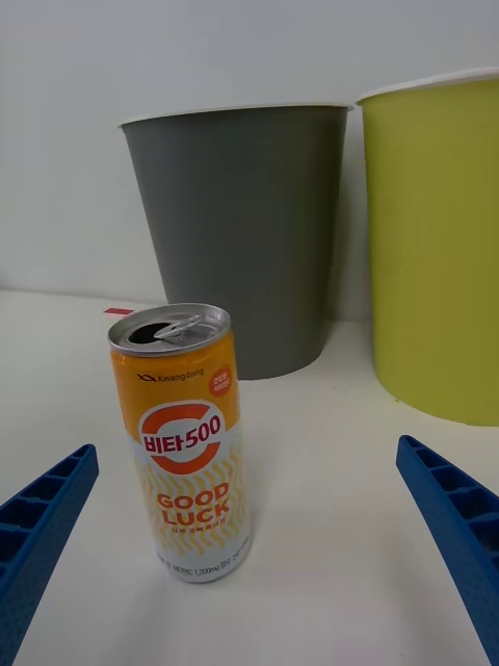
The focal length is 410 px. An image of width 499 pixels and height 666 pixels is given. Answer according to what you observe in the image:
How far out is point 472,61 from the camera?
0.36 m

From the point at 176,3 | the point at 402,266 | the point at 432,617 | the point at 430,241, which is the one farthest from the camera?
the point at 176,3

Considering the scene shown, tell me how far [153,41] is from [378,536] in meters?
0.53

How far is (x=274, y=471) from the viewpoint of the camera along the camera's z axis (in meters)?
0.28

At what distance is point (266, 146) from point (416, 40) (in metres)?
0.21

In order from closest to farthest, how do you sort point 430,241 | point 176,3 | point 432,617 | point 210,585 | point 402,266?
point 432,617
point 210,585
point 430,241
point 402,266
point 176,3

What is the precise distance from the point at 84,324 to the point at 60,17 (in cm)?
36.8

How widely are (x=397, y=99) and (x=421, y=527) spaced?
251 millimetres

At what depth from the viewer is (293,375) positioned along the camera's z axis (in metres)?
0.39

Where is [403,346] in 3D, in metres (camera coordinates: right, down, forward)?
(0.125, 0.008, 0.321)

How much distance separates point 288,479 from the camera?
270 mm

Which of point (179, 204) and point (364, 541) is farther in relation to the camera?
point (179, 204)

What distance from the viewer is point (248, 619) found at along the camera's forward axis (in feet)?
0.62

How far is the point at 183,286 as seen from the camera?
364 mm

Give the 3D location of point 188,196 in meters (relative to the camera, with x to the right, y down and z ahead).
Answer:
(-0.043, -0.107, 0.312)

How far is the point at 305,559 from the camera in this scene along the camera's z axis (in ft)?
0.70

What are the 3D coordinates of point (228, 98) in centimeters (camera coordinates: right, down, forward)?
(-1.9, -26.3, 44.9)

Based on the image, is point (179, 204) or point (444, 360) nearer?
point (444, 360)

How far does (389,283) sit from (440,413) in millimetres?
109

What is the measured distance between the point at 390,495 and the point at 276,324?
0.561 ft

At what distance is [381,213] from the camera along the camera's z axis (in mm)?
298

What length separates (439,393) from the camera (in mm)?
311

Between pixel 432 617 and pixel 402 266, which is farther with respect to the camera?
pixel 402 266
